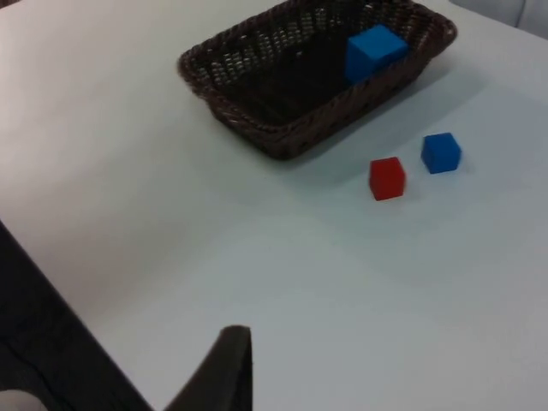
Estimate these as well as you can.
To bring the basket at (282, 128) to the large blue block at (374, 51), is the motion to the right or to the left in the image?
right

Relative to the photo, should the large blue block at (374, 51) be pushed down or up so it arrives at the basket at (282, 128)?
down

In this image, would the red block at (387, 178) be right or left of the basket at (282, 128)?
right

To get to the red block at (387, 178), does the large blue block at (374, 51) need to travel up or down in the frame?
down

Hey, can you tell me if the red block at (387, 178) is wider than 0.019 m? Answer yes or no.
Yes.

